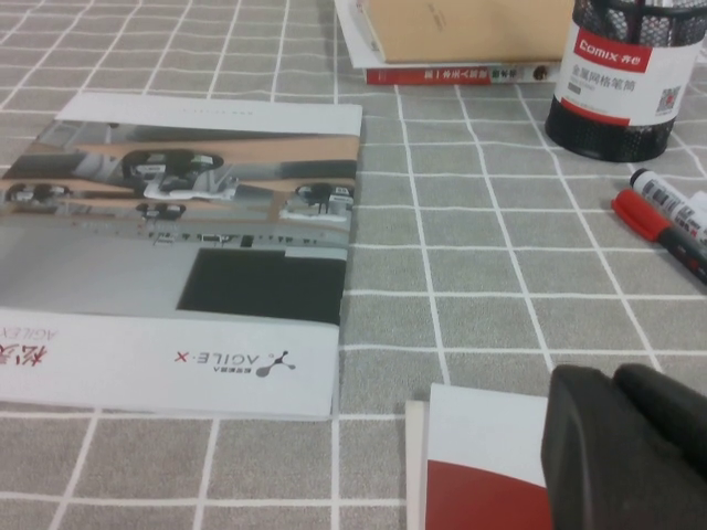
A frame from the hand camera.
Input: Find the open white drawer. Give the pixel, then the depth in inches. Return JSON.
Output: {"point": null, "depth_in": null}
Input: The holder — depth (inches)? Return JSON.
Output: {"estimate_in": 16.2}
